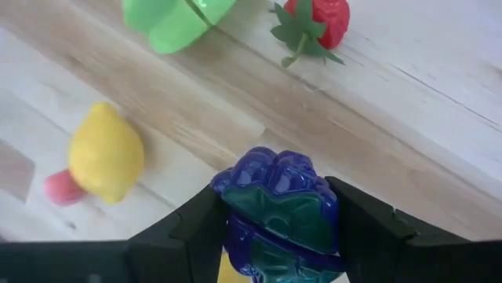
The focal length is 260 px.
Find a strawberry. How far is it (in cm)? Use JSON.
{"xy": [311, 30], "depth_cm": 11.1}
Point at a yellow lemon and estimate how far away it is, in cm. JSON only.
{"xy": [107, 154], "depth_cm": 14.8}
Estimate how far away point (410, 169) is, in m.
0.14
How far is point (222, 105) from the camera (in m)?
0.16
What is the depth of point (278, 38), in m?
0.13
